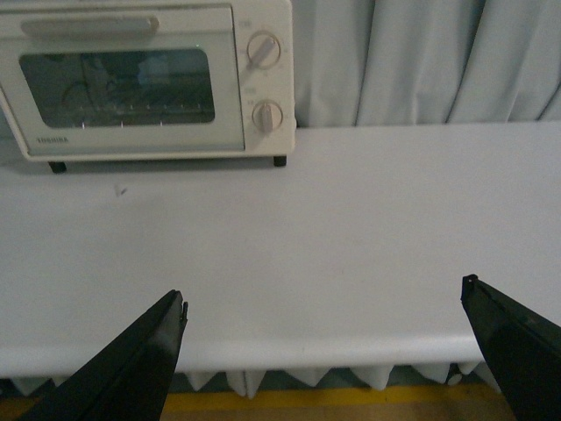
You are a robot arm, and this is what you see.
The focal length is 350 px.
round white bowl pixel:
Can't see any round white bowl
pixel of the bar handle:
(88, 24)
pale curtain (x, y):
(421, 61)
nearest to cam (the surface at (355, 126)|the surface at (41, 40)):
The surface at (41, 40)
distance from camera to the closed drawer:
Closed drawer not found
